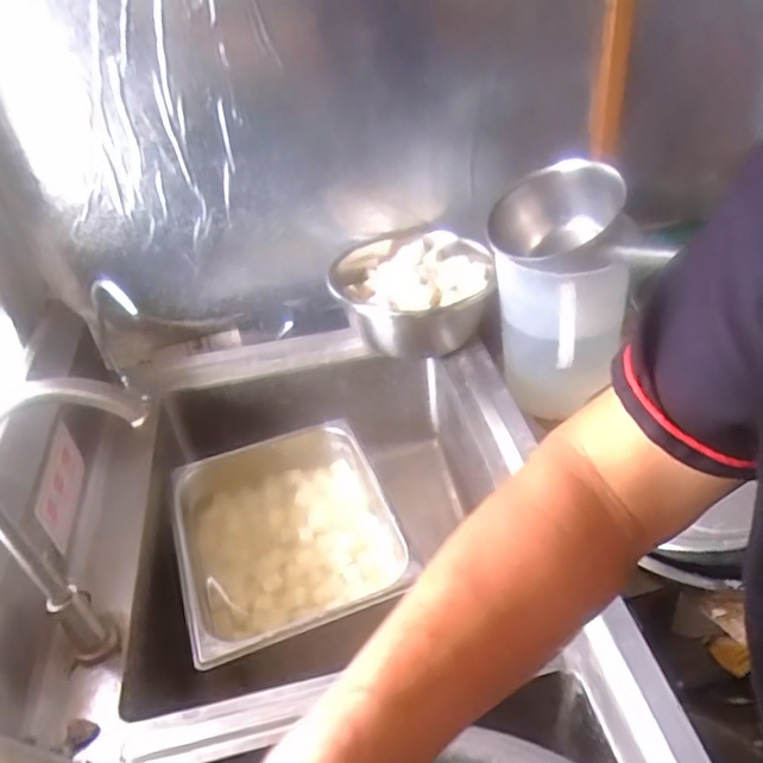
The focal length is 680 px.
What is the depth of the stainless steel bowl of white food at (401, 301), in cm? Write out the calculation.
Edge pixels: (327, 284), (496, 284)
Real size ≈ 26.7 cm
Size in pixels = 496 − 327 = 169 px
Distance from the camera = focal length × real size / size in pixels = 680 × 26.7 / 169 = 107.4 cm
